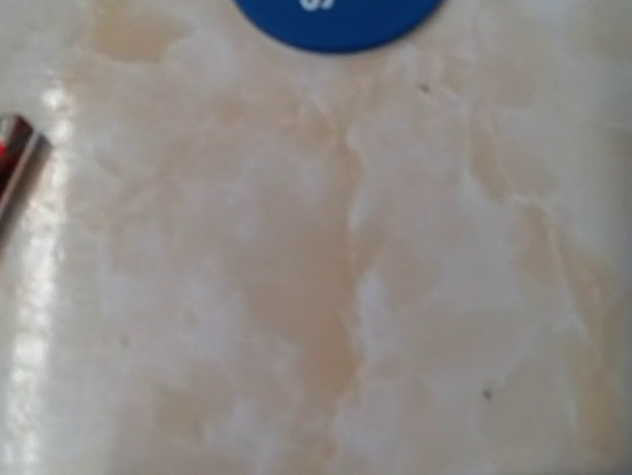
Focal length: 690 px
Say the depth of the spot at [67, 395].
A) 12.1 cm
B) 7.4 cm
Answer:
A)
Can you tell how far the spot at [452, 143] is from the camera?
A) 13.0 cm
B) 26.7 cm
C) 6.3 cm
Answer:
A)
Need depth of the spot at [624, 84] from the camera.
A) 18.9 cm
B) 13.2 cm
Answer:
B)
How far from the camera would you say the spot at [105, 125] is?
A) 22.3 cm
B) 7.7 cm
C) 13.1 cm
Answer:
C)
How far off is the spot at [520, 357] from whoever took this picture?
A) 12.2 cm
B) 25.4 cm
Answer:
A)
